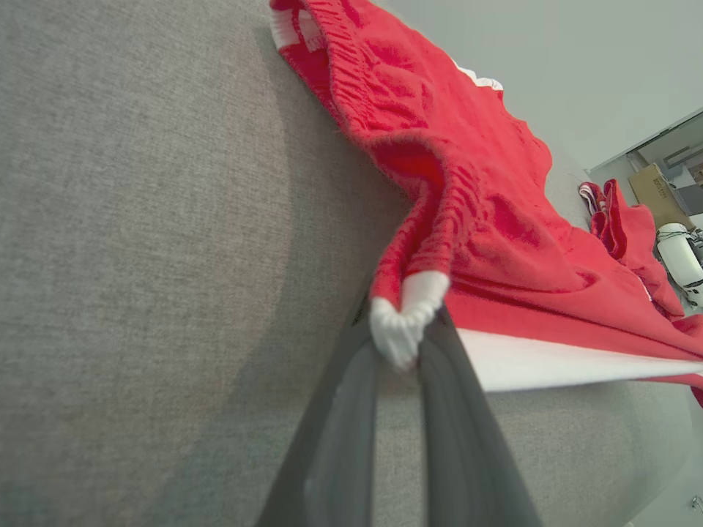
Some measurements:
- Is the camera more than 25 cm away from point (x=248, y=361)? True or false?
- False.
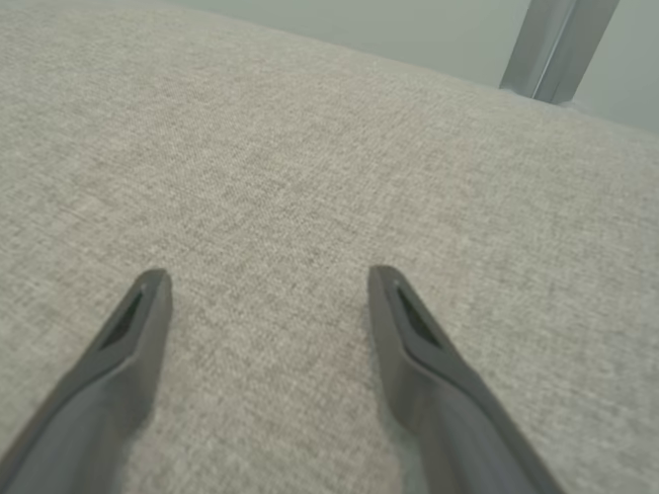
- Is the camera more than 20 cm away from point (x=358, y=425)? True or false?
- False.
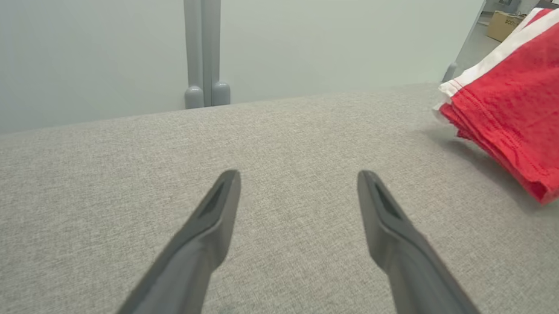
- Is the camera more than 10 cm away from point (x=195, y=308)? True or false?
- False.
